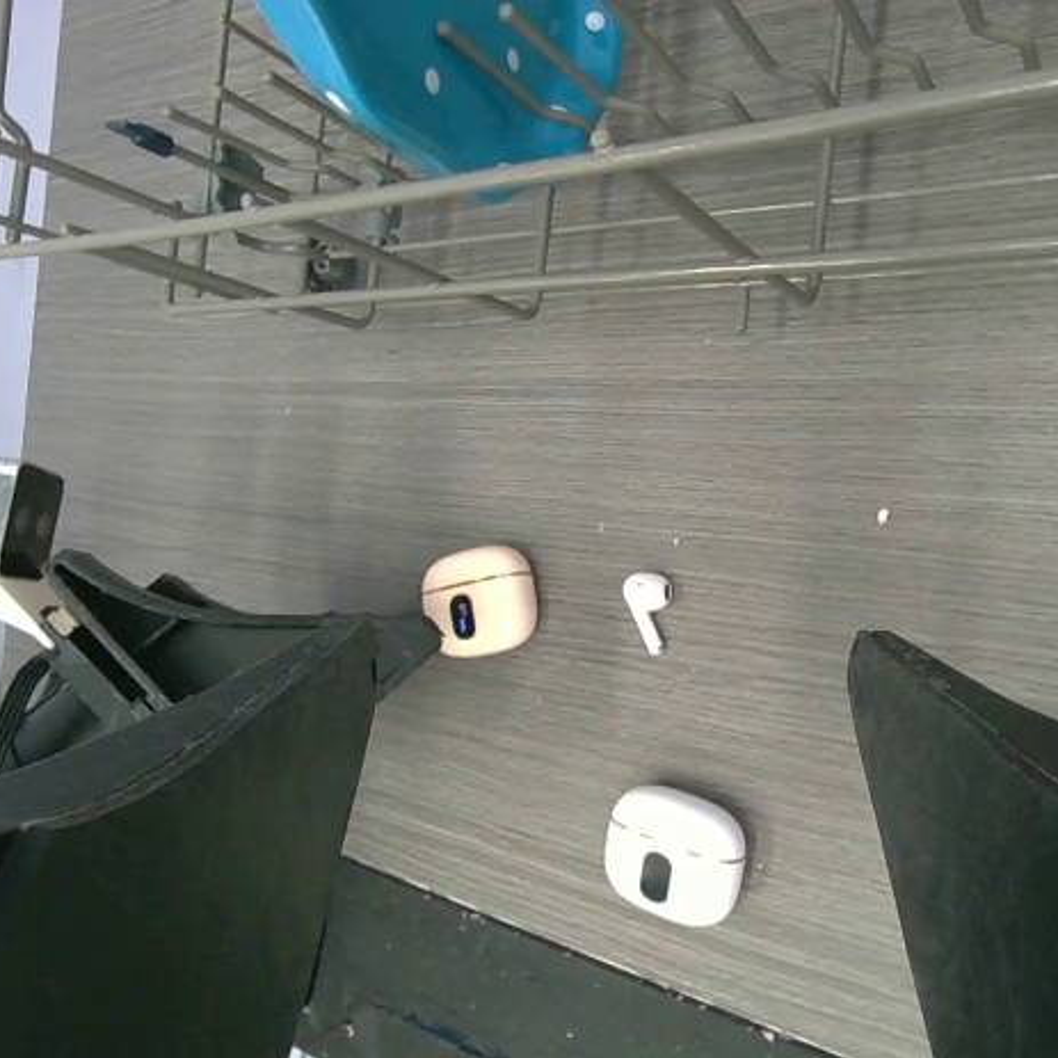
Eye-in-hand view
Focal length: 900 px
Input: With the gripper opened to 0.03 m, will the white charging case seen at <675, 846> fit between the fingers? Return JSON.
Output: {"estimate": false}
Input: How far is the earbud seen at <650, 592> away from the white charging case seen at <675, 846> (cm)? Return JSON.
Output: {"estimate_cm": 9.2}
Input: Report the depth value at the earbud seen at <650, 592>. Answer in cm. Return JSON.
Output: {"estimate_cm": 33.9}
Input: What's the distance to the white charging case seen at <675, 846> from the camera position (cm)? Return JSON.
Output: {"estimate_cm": 31.6}
